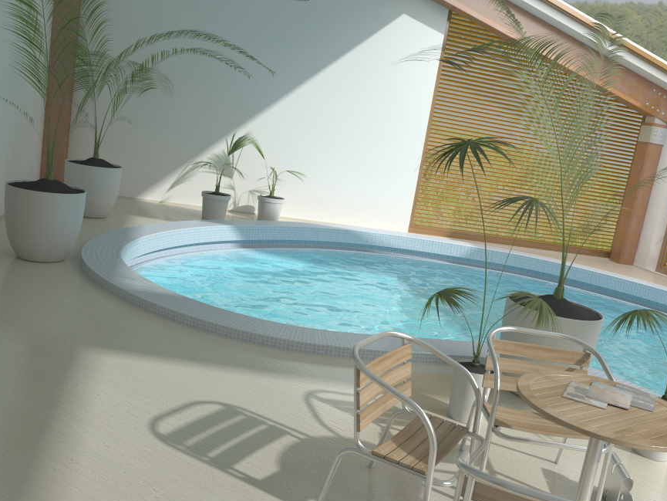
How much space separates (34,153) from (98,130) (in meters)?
1.17

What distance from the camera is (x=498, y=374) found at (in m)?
3.20

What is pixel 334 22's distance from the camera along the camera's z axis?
1051cm

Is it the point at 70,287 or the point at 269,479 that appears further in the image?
the point at 70,287

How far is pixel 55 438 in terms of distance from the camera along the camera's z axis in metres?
3.18

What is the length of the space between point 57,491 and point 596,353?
2601mm

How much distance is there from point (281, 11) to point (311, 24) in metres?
0.48

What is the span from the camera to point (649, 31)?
53.5ft

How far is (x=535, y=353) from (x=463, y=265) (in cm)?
746

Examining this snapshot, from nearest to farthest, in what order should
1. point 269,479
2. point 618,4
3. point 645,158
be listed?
point 269,479 < point 645,158 < point 618,4

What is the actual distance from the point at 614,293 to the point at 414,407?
8649 millimetres

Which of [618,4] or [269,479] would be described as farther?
[618,4]

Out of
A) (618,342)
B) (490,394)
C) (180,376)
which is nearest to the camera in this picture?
(180,376)

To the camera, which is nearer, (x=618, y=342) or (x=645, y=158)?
(x=618, y=342)

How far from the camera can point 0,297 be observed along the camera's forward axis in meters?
5.00

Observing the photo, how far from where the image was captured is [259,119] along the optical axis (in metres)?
10.6

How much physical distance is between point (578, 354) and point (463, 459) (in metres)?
1.72

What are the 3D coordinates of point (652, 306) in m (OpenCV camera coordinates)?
(4.70, 0.82, 9.91)

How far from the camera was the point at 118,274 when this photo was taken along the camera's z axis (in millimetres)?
5815

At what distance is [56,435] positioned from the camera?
126 inches

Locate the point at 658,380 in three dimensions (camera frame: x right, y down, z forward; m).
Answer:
(3.13, 1.24, 6.46)

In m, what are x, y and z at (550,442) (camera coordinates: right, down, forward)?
(1.01, 0.89, 3.12)

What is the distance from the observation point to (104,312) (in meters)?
5.04
